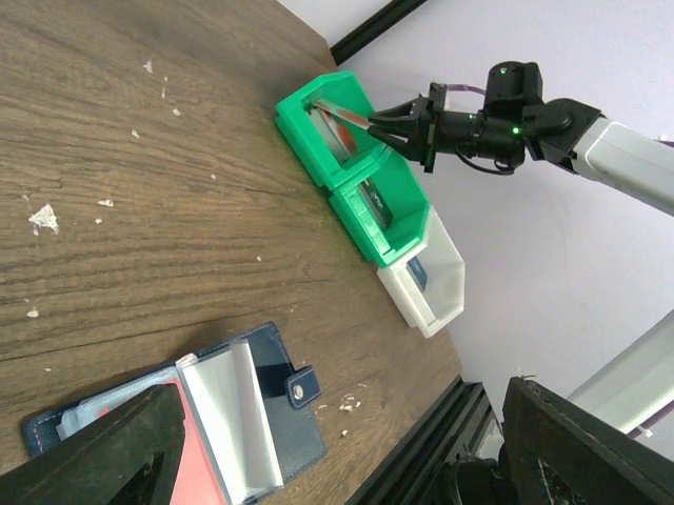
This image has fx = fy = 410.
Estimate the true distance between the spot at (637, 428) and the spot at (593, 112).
33.3 cm

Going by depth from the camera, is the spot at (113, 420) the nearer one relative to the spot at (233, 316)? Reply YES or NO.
YES

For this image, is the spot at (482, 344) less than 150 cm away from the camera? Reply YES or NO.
YES

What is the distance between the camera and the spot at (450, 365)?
67.6 cm

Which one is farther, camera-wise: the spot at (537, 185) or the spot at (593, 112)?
the spot at (537, 185)

